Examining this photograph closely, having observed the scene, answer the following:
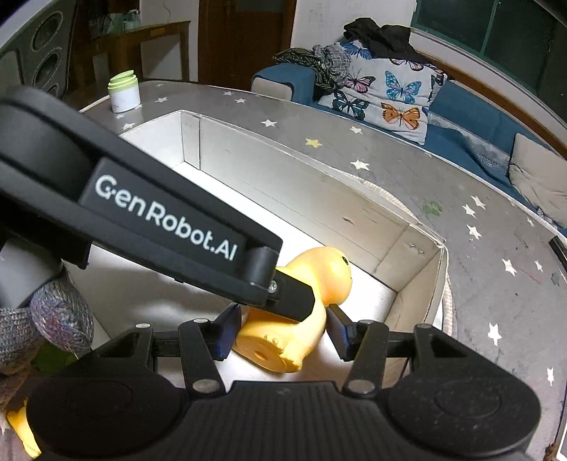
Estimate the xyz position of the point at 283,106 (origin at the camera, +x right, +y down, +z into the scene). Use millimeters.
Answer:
(0, -252, 428)

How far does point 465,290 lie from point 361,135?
0.287m

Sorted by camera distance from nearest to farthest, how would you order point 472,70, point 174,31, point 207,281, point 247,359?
point 207,281 < point 247,359 < point 472,70 < point 174,31

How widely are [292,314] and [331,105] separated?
140.1 cm

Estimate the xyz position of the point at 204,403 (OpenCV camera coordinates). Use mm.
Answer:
(-18, 35, 50)

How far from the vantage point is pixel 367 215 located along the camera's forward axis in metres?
0.186

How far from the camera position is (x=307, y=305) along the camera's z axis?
11.3 cm

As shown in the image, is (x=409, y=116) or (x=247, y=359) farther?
(x=409, y=116)

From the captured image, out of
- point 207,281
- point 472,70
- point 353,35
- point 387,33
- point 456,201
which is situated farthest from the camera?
point 472,70

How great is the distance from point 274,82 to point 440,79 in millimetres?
957

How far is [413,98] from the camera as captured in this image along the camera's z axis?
3.723 ft

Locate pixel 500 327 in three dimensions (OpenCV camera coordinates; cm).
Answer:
(22.3, 8.3, 19.1)

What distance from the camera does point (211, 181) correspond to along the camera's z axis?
26.3cm

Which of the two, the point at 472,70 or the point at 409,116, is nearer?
the point at 409,116

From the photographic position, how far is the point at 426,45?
1.370 meters

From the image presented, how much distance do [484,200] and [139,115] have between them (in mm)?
605

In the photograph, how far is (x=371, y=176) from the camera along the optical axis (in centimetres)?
31.4

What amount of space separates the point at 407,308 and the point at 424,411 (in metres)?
0.131

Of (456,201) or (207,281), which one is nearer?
(207,281)

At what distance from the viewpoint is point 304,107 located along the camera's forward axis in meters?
0.437

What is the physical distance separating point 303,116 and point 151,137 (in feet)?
0.913

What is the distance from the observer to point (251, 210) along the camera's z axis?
0.798 ft

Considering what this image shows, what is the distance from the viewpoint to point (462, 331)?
187 millimetres
